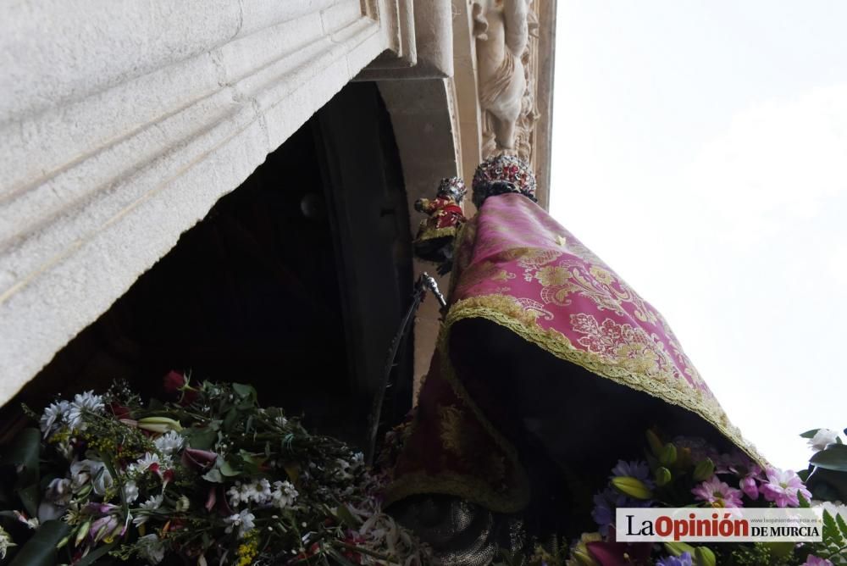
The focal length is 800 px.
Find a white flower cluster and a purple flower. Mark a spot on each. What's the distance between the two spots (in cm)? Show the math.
White flower cluster: at (262, 493), depth ~ 144.8 cm
Purple flower: at (717, 493), depth ~ 132.7 cm
Gap in the image plane ~ 78.1 cm
Depth gap = 144.8 - 132.7 = 12.1 cm
Straight-line distance = sqrt(gap in the image plane**2 + depth gap**2) = sqrt(78.1**2 + 12.1**2) = 79.0 cm
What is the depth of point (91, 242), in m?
0.993
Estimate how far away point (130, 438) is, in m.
1.504
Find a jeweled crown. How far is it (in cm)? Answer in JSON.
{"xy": [503, 178], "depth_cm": 257.7}
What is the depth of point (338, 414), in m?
3.526
